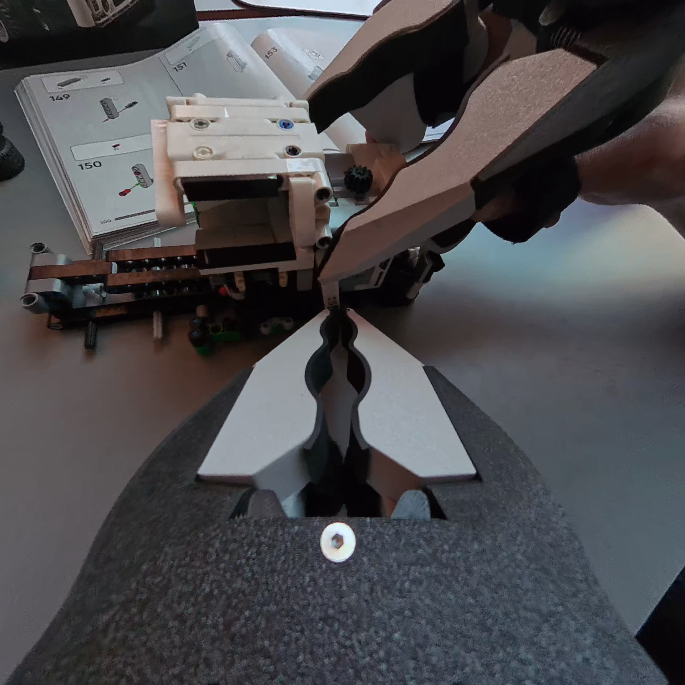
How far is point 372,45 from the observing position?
0.387 ft

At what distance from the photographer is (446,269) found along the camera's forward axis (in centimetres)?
21.3

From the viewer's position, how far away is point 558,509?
2.30 inches

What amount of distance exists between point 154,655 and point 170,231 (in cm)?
21.0

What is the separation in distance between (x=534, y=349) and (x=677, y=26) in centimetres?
15.8

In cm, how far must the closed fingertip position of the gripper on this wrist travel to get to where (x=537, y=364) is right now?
13.9

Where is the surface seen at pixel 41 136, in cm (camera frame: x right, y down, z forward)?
(-21.4, -14.6, 20.4)

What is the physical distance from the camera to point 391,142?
158 mm

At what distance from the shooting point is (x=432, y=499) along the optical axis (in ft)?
0.198

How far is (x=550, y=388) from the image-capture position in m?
0.186

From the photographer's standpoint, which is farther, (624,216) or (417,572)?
(624,216)

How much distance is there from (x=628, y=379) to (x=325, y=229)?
0.231 meters

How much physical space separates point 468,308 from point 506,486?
0.524ft

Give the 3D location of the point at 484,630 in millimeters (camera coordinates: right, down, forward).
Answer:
(20, 41, 41)

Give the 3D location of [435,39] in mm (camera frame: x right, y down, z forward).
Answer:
(36, -118, 112)

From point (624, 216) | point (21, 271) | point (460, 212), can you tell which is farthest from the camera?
point (624, 216)

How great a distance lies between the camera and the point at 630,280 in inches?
9.39

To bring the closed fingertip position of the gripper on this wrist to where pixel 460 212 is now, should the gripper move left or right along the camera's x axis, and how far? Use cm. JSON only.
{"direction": "right", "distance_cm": 4.0}

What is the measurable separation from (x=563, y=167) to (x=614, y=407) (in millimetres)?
168

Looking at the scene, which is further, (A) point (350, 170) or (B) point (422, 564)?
(A) point (350, 170)

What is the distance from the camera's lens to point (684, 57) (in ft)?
0.234

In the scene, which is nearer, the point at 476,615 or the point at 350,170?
the point at 476,615

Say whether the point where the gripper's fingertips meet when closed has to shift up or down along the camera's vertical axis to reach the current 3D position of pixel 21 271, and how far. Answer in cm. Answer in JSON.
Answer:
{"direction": "up", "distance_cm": 2.6}

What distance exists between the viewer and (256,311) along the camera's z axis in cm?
15.6

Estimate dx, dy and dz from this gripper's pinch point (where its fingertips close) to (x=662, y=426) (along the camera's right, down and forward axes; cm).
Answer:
(20.8, 6.9, 3.4)

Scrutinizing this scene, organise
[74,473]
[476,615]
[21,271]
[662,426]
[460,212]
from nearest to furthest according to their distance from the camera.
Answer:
1. [476,615]
2. [460,212]
3. [74,473]
4. [21,271]
5. [662,426]

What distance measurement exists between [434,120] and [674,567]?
269 millimetres
